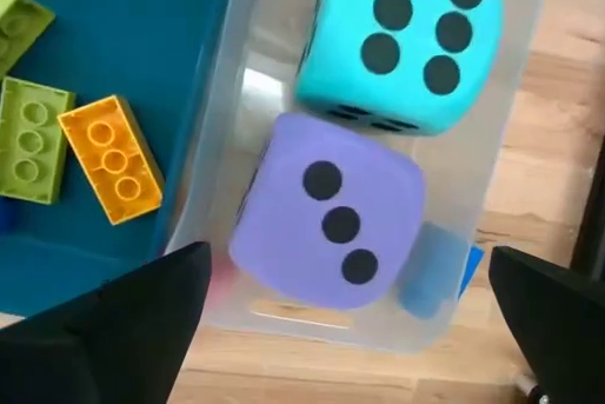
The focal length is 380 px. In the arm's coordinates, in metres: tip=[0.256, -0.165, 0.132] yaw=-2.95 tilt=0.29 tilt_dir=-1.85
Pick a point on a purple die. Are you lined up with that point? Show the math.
Purple die: pixel (328, 217)
Spot straight below the gripper: (323, 222)
Offset right in the picture ≈ 0.003 m
Offset up in the picture ≈ 0.003 m
Picture right, in the arm's axes = (cos(yaw), sin(yaw)) = (cos(-2.95), sin(-2.95)) = (-0.982, -0.190)
Picture up, in the arm's axes = (-sin(yaw), cos(yaw)) = (0.190, -0.982)
Move = offset right * picture right + offset up * picture up = 0.003 * (-0.982, -0.190) + 0.003 * (0.190, -0.982) = (-0.002, -0.004) m
Target = tip + move = (0.256, -0.165) + (-0.002, -0.004) = (0.254, -0.169) m
Length of the move = sqrt((-0.002)^2 + (-0.004)^2) = 0.004 m
Lined up (within 0.02 m)? 0.004 < 0.02, so yes
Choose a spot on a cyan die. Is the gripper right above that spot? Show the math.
Cyan die: pixel (411, 44)
Spot straight below the gripper: (323, 222)
Offset right in the picture ≈ 0.036 m
Offset up in the picture ≈ 0.076 m
Picture right, in the arm's axes = (cos(yaw), sin(yaw)) = (cos(-2.95), sin(-2.95)) = (-0.982, -0.190)
Picture up, in the arm's axes = (-sin(yaw), cos(yaw)) = (0.190, -0.982)
Move = offset right * picture right + offset up * picture up = 0.036 * (-0.982, -0.190) + 0.076 * (0.190, -0.982) = (-0.021, -0.081) m
Target = tip + move = (0.256, -0.165) + (-0.021, -0.081) = (0.235, -0.246) m
Length of the move = sqrt((-0.021)^2 + (-0.081)^2) = 0.084 m
Lined up (within 0.02 m)? 0.084 >= 0.02, so no
